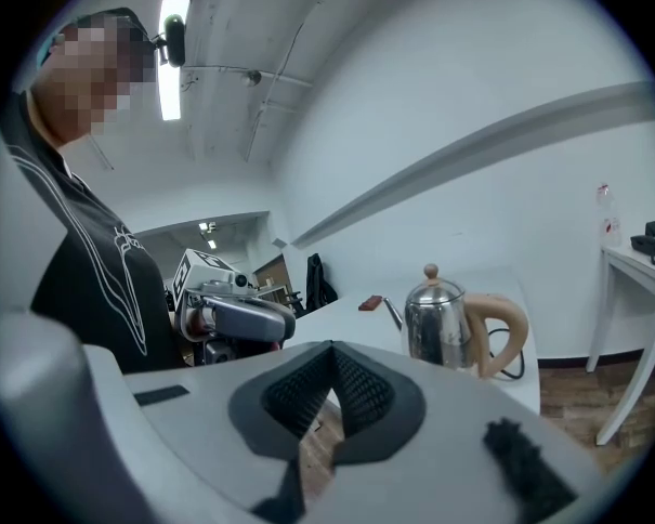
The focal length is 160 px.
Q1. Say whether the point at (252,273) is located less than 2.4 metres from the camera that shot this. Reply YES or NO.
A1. NO

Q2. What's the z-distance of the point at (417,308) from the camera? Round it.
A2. 22 centimetres

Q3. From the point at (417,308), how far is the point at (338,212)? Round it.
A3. 146 centimetres

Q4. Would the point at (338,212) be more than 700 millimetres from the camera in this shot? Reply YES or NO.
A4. YES

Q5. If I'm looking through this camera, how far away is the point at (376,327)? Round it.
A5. 58 centimetres

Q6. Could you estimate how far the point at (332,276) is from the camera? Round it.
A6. 205 centimetres

